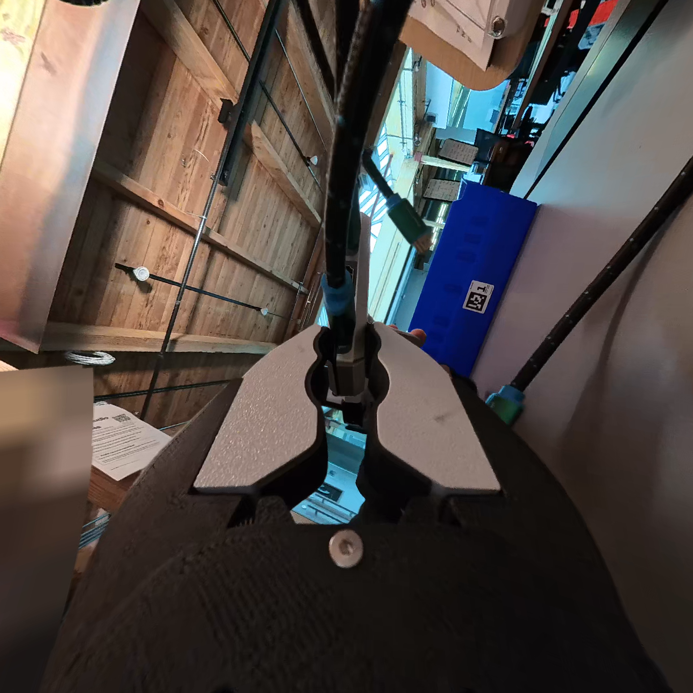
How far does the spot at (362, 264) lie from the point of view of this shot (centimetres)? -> 11.3
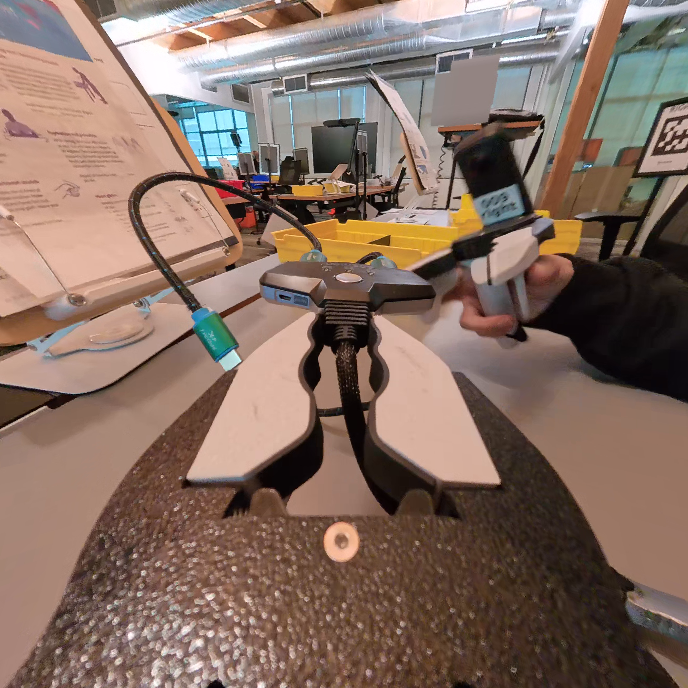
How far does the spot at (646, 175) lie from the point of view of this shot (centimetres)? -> 145.6
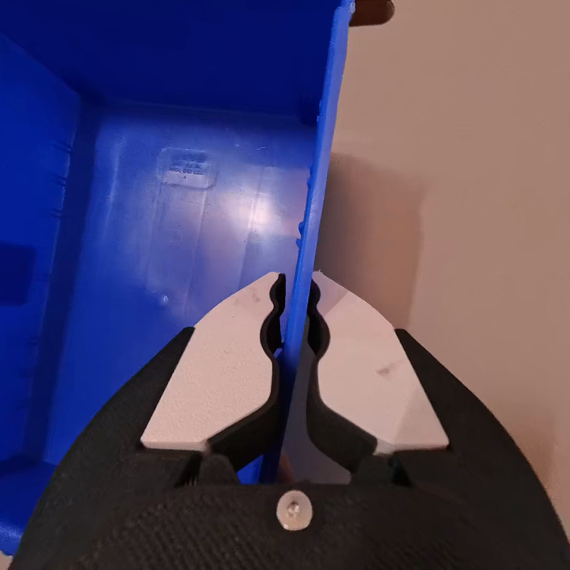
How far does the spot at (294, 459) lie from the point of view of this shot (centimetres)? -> 20.3
